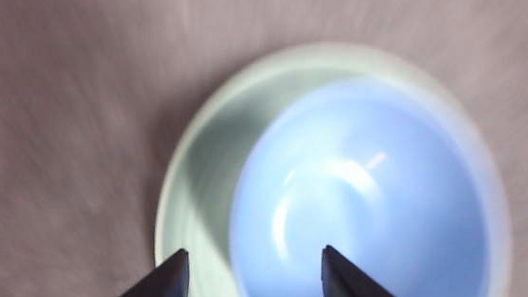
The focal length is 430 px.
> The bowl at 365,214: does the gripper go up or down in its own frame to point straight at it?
Shift down.
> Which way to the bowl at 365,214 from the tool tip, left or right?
Easy: right.
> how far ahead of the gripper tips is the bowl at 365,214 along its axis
4.8 inches forward.
